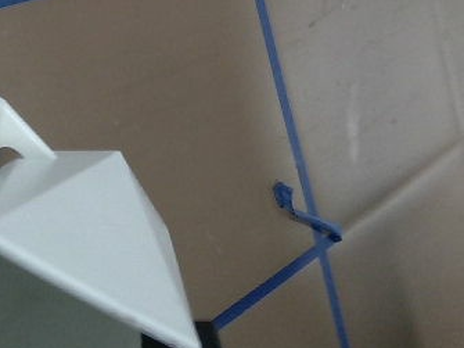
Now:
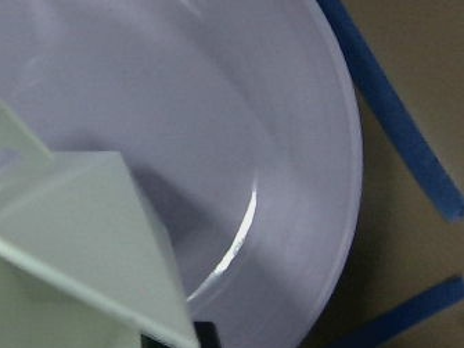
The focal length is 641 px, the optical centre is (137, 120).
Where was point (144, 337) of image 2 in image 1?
on the gripper
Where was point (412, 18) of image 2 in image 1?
out of view
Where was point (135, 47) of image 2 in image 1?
out of view
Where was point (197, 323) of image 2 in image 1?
on the gripper
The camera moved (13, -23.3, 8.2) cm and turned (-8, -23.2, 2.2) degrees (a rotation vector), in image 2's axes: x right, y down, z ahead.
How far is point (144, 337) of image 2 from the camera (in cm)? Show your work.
Match in image 1: it moves with the camera, so can't triangulate
Estimated depth: about 14.8 cm
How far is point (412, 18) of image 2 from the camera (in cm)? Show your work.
Match in image 1: out of view, so can't triangulate
Estimated depth: about 22.0 cm
